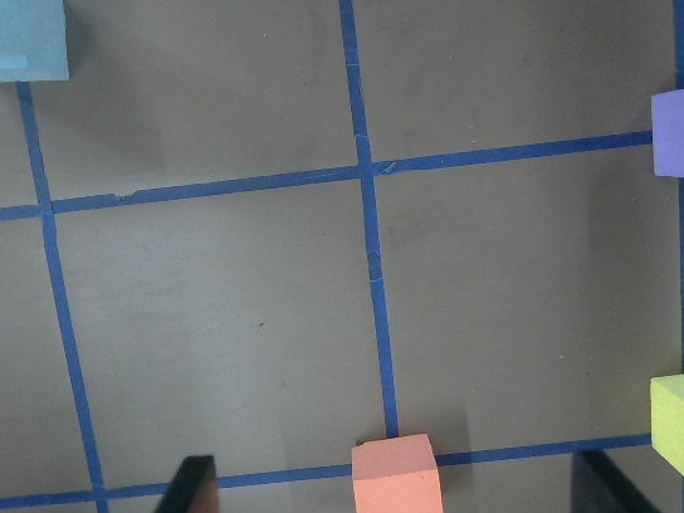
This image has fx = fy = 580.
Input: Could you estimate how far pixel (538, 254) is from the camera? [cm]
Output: roughly 44.2 cm
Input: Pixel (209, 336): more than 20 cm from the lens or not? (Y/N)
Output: Y
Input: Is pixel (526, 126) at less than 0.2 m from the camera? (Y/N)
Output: N
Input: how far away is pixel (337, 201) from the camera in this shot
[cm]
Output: roughly 43.8 cm
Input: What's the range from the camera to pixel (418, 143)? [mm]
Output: roughly 430 mm
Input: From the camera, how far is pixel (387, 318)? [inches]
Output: roughly 17.8 in
